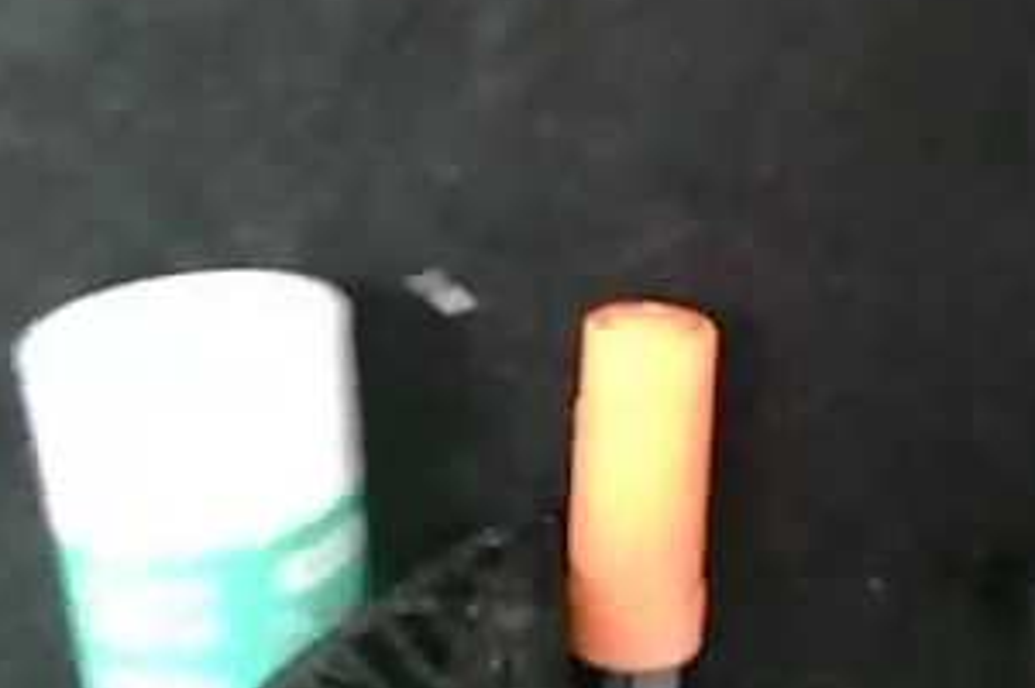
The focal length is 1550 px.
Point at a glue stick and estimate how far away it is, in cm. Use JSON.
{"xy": [201, 473], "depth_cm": 10.2}
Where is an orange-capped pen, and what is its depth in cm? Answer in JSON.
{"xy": [627, 486], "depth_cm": 11.1}
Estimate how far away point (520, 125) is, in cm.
11.1
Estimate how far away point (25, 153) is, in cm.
11.2
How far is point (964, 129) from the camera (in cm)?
11.0
